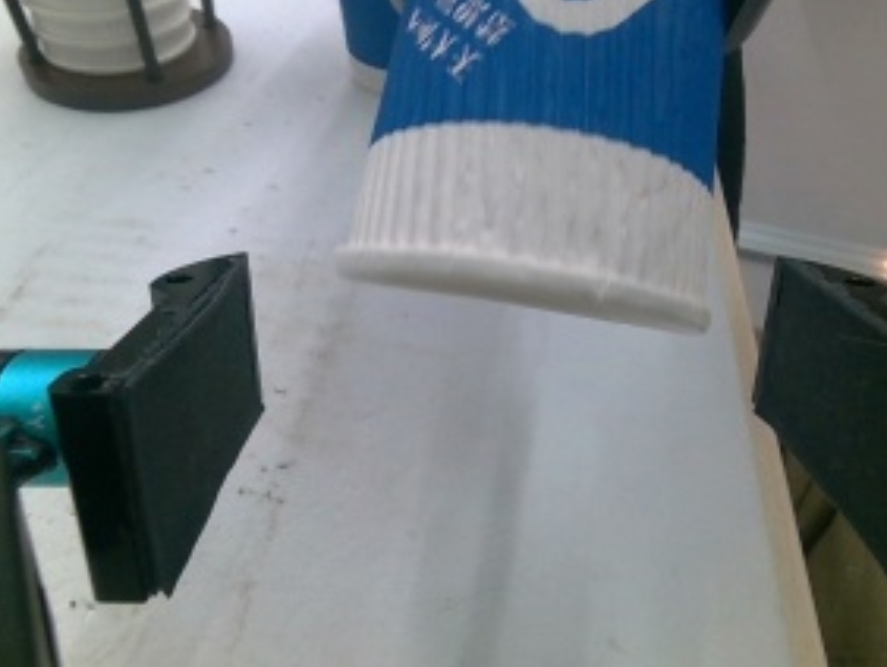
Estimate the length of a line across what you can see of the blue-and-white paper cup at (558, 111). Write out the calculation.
Actual span ≈ 5.3 cm
Edge pixels: (385, 100), (715, 121)
Span in pixels = √((715 - 385)² + (121 - 100)²) = 331 px
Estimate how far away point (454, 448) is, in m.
0.21
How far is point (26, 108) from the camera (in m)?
0.34
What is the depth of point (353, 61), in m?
0.36
